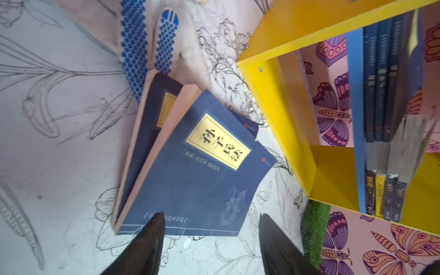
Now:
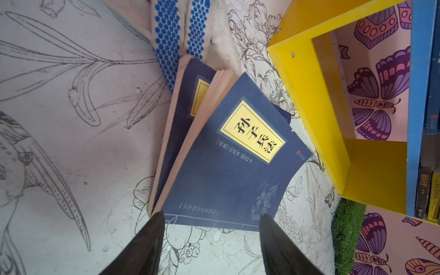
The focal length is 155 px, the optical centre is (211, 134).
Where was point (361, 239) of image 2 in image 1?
[327, 237]
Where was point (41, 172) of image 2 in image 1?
out of view
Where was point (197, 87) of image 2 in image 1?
[164, 99]
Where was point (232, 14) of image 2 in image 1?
[203, 31]
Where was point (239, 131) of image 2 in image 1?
[205, 141]
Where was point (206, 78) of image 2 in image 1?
[173, 91]
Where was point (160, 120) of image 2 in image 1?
[126, 130]
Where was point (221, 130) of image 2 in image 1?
[187, 140]
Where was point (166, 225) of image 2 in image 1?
[131, 235]
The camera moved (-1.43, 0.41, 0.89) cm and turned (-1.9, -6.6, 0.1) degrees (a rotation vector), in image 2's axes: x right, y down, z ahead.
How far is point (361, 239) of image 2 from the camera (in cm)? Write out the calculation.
Match in image 1: (327, 237)
Lens distortion: small, but non-square pixels can throw off triangulation
Depth ≈ 62.9 cm
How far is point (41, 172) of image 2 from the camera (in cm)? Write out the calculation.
Match in image 1: out of view, so can't triangulate
Depth ≈ 9.6 cm
